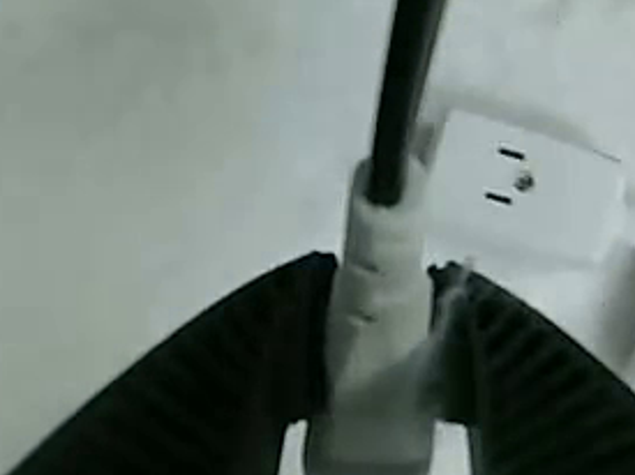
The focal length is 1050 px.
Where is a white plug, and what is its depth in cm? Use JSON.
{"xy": [513, 192], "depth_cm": 27.5}
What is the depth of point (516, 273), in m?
0.27
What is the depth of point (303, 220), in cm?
27.3
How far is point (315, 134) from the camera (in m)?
0.28
